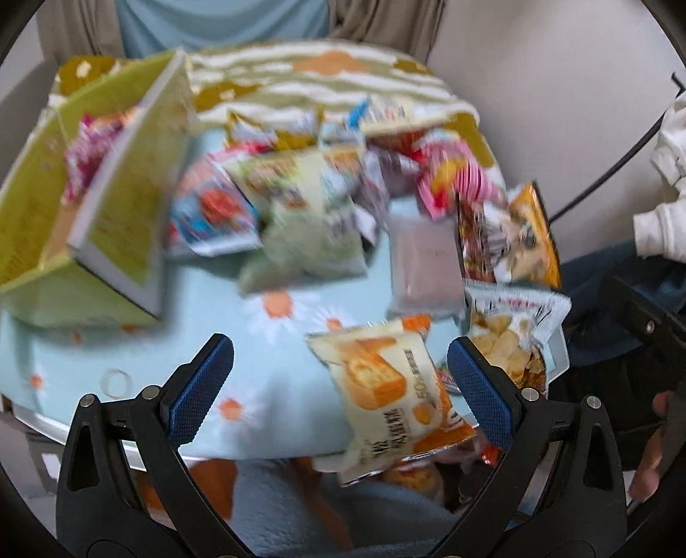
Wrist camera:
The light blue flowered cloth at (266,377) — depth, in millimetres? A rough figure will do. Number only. 194
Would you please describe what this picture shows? A two-fingered gripper is held over a light blue, daisy-patterned surface with many colourful snack packets and an open yellow-green box on it.
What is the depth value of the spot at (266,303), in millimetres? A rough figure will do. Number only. 222
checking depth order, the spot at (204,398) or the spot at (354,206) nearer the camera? spot at (204,398)
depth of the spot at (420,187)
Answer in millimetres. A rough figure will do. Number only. 273
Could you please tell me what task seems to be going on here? Picking up packaged snacks, possibly to box them.
